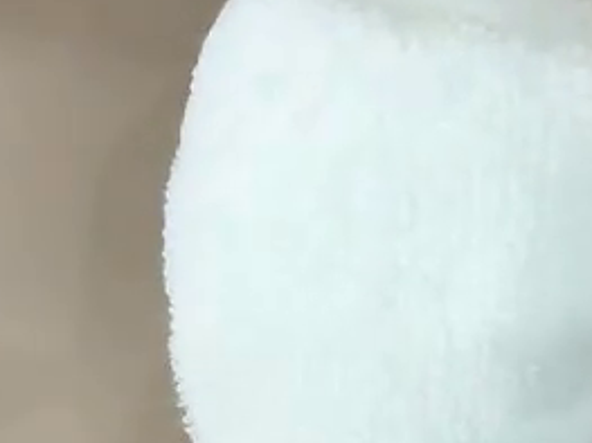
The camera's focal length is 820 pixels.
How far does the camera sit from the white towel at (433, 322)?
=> 8.4 cm.
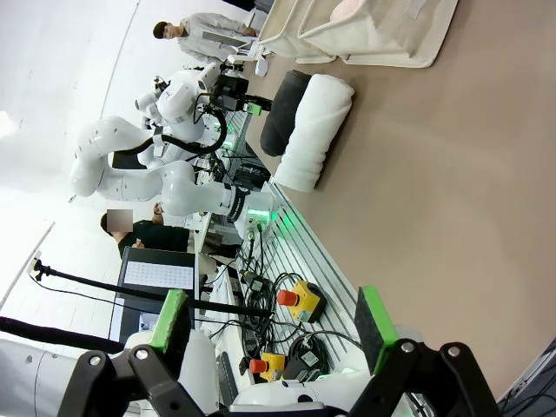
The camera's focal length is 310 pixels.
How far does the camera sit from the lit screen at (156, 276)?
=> 135.4 cm.
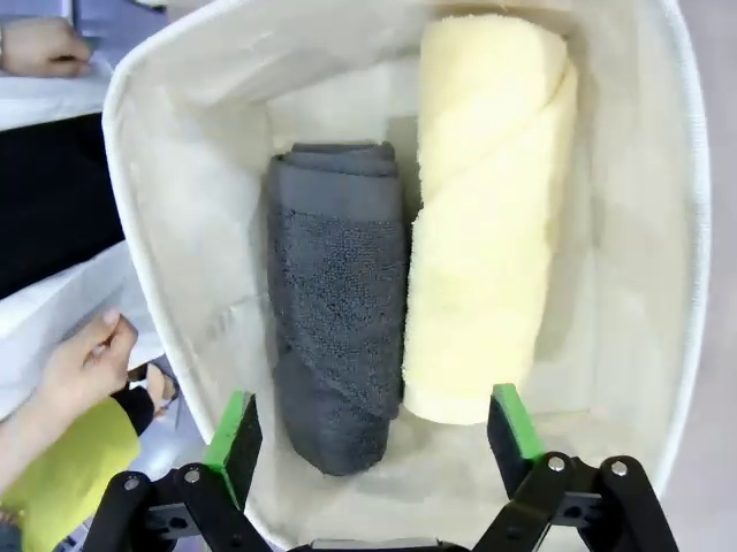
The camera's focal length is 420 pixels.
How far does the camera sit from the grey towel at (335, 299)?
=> 21.1 cm.
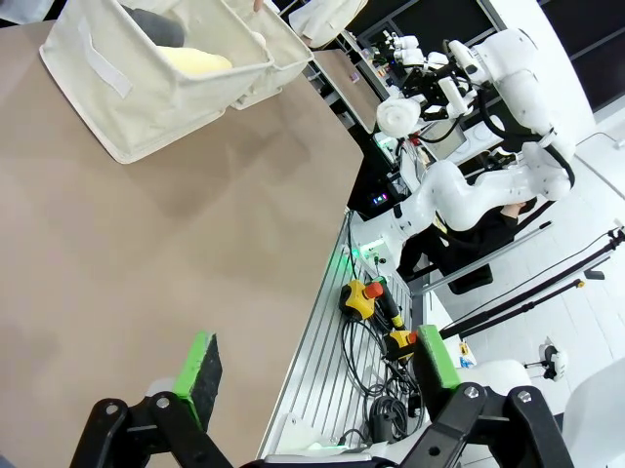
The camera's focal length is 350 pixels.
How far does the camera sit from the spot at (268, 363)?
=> 40.6 cm.
